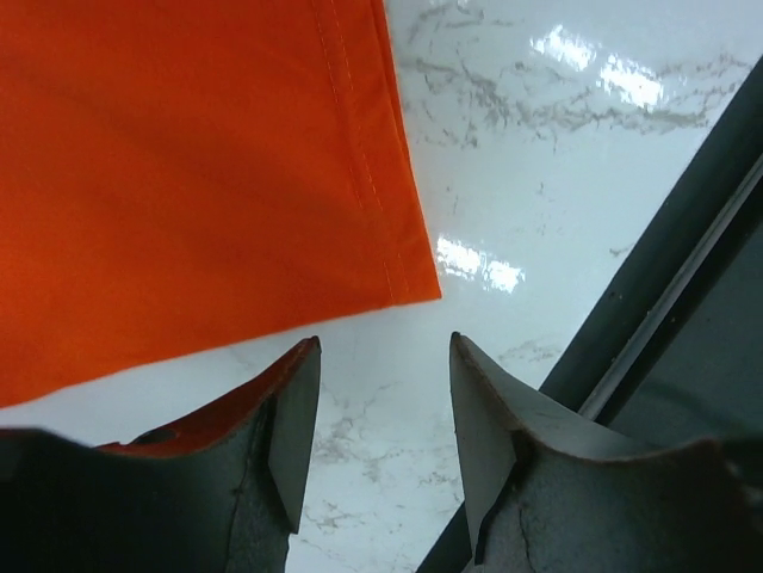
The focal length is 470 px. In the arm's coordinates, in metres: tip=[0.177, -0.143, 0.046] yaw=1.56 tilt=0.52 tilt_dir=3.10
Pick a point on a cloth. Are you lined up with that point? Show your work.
Cloth: pixel (208, 190)
Going straight down, the gripper lands at: (382, 305)
Offset right in the picture ≈ -0.059 m
Offset up in the picture ≈ 0.045 m
Picture right, in the arm's axes = (cos(yaw), sin(yaw)) = (cos(1.56), sin(1.56)) = (0.011, 1.000)
Picture up, in the arm's axes = (-sin(yaw), cos(yaw)) = (-1.000, 0.011)
Move = offset right × picture right + offset up × picture up = -0.059 × (0.011, 1.000) + 0.045 × (-1.000, 0.011) = (-0.046, -0.059) m
Goal = tip + move = (0.177, -0.143) + (-0.046, -0.059) = (0.131, -0.202) m
Distance to move = √((-0.046)² + (-0.059)²) = 0.075 m
Lined up (within 0.02 m)? 0.075 ≥ 0.02, so no
